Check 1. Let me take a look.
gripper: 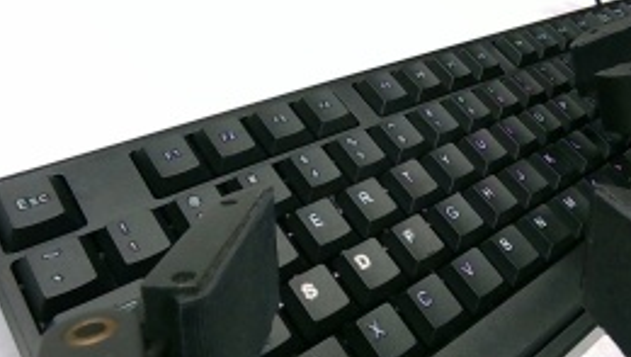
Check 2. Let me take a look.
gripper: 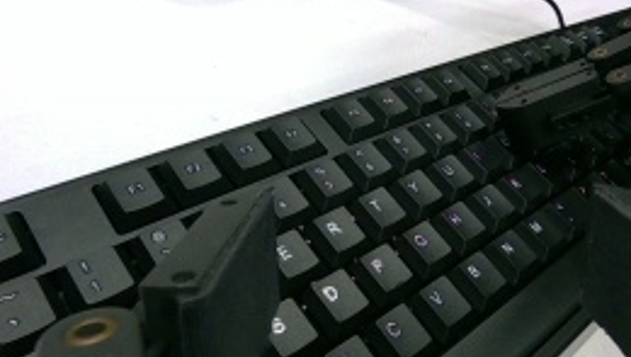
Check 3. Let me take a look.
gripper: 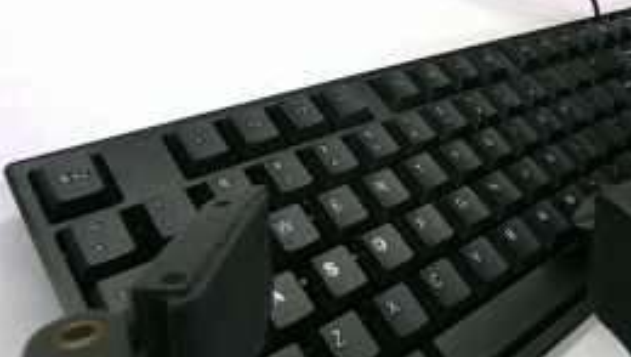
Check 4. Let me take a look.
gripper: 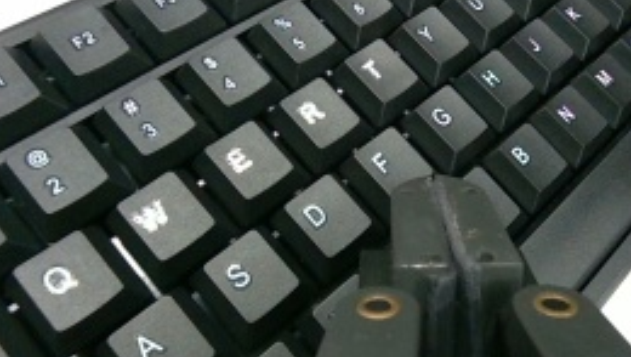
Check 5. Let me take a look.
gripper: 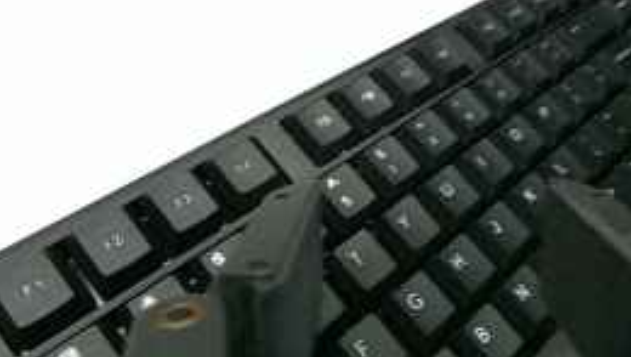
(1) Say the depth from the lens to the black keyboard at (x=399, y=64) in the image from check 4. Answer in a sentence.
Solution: The camera is separated from the black keyboard at (x=399, y=64) in the image from check 4 by 123 millimetres.
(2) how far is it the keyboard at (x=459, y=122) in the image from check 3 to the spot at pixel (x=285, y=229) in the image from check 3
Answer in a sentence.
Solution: The actual distance between the keyboard at (x=459, y=122) in the image from check 3 and the spot at pixel (x=285, y=229) in the image from check 3 is close to 91 millimetres.
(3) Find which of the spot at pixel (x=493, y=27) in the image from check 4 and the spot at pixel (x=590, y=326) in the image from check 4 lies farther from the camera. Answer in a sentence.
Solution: Between the spot at pixel (x=493, y=27) in the image from check 4 and the spot at pixel (x=590, y=326) in the image from check 4, the object deeper in the scene is the spot at pixel (x=493, y=27) in the image from check 4.
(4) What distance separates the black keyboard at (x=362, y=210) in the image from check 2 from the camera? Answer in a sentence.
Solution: The distance between the lens and the black keyboard at (x=362, y=210) in the image from check 2 is 179 millimetres.
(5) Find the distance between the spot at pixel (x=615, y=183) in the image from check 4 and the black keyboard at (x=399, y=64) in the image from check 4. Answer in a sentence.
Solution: The spot at pixel (x=615, y=183) in the image from check 4 and the black keyboard at (x=399, y=64) in the image from check 4 are 60 millimetres apart.
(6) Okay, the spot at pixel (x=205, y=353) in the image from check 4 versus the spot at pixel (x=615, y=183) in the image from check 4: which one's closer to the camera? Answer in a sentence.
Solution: Between the spot at pixel (x=205, y=353) in the image from check 4 and the spot at pixel (x=615, y=183) in the image from check 4, the one that comes first in depth is the spot at pixel (x=205, y=353) in the image from check 4.
